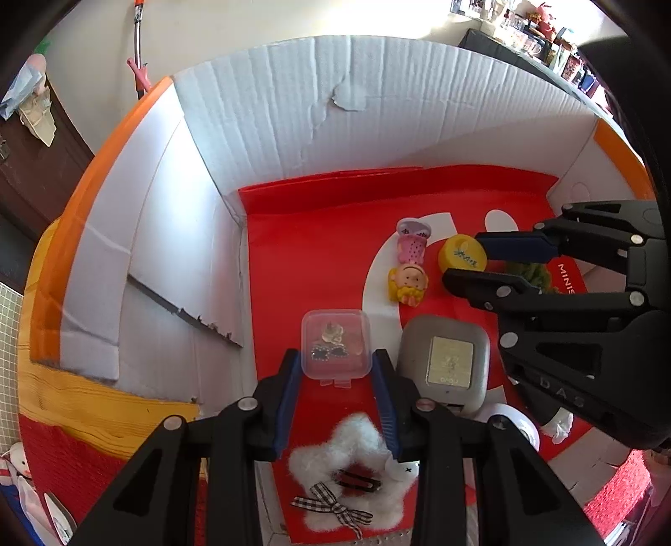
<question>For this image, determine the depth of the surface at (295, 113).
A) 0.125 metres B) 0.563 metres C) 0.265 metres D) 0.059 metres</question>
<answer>A)</answer>
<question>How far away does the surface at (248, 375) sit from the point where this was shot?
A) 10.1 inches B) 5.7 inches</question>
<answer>B)</answer>
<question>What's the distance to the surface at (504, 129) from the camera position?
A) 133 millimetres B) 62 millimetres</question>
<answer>A)</answer>
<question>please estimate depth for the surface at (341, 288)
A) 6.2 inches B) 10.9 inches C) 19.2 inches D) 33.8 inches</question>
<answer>A)</answer>
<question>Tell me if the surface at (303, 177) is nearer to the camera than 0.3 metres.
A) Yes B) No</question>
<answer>A)</answer>
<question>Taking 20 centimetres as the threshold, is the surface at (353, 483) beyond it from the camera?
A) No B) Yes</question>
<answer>A)</answer>
